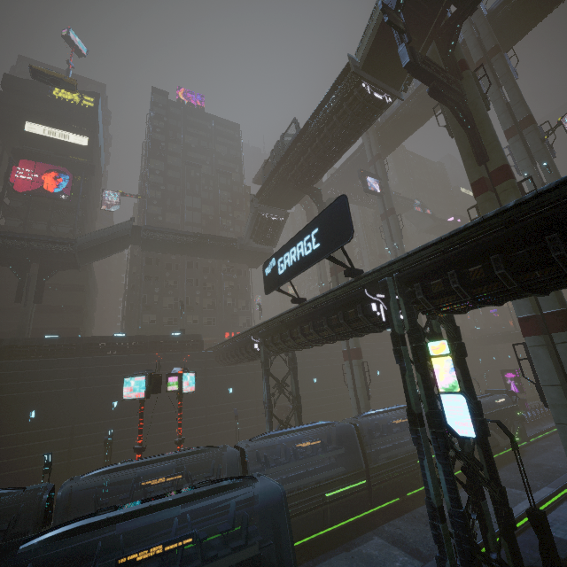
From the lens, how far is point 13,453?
2336cm

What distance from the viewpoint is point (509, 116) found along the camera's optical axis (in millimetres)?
26453

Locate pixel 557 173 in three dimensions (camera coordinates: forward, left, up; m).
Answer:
(23.30, -22.53, 9.06)

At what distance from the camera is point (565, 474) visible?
20.5m

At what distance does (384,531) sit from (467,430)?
1285 centimetres

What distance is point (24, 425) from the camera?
2430 cm

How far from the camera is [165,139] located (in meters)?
51.0

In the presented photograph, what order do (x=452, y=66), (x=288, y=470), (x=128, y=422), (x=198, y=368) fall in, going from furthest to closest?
(x=198, y=368) → (x=128, y=422) → (x=452, y=66) → (x=288, y=470)

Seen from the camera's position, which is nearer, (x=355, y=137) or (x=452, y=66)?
(x=452, y=66)

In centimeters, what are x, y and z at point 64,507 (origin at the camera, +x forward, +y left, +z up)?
(1289, 997, -1017)

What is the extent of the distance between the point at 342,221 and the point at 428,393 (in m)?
7.19

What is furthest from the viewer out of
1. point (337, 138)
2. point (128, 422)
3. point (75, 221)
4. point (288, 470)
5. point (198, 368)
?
point (75, 221)

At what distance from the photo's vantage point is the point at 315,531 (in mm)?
16016

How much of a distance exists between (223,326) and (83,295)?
1952 cm

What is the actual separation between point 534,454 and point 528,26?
4399 centimetres

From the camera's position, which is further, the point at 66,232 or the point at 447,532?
the point at 66,232

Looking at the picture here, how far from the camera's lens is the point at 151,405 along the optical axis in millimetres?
29172

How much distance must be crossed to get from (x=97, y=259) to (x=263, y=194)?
2231 cm

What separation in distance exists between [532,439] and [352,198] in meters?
44.8

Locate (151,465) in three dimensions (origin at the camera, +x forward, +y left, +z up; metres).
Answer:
(27.62, 12.82, -17.74)

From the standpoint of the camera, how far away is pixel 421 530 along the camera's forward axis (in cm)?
1683

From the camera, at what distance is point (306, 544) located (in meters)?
16.3

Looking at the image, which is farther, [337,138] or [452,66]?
[337,138]
